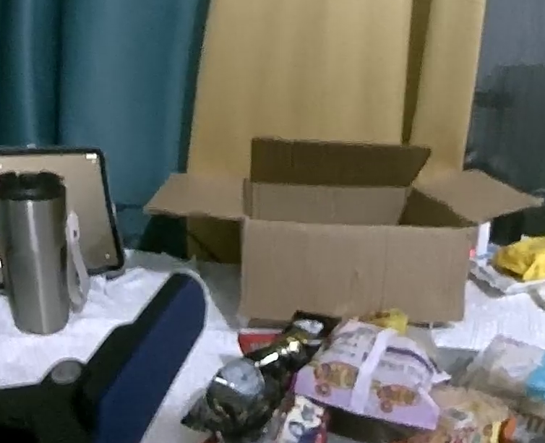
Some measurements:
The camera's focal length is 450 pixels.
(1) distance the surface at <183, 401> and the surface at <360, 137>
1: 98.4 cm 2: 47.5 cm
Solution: 2
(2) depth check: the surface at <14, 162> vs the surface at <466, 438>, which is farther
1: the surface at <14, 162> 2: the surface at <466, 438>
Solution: 1
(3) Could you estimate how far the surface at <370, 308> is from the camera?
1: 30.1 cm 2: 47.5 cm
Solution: 2
